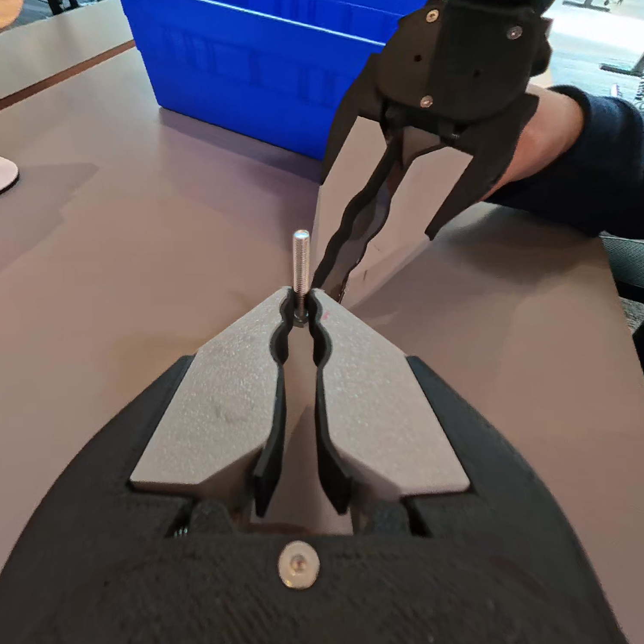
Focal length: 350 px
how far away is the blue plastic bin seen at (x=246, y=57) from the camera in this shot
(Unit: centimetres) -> 29.5 centimetres, roughly.
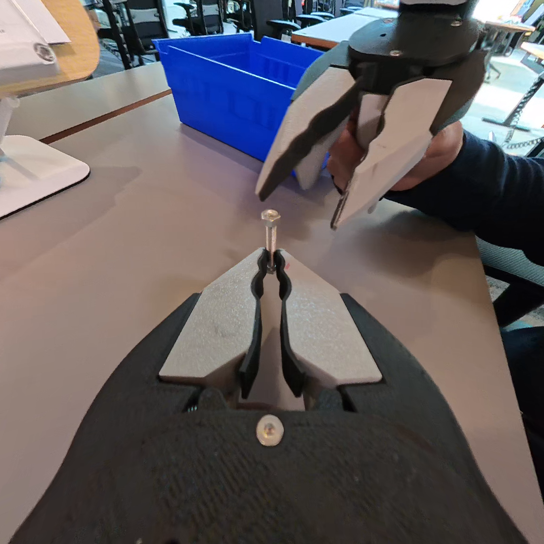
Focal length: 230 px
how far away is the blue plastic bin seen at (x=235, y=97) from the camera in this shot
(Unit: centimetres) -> 29.9 centimetres, roughly.
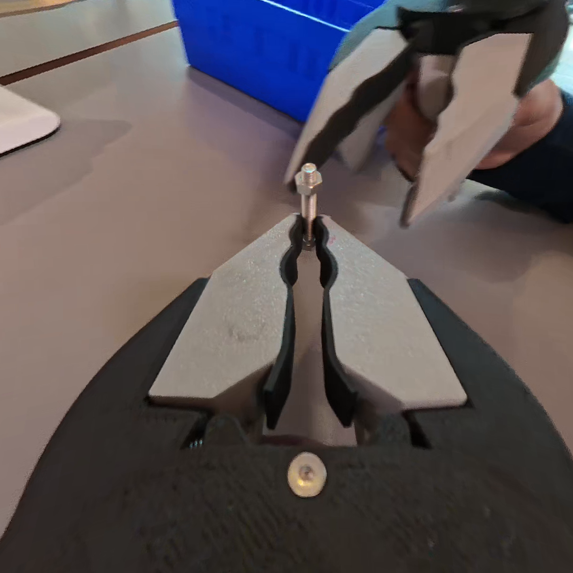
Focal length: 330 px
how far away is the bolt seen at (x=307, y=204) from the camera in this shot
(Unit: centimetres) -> 12.4 centimetres, roughly.
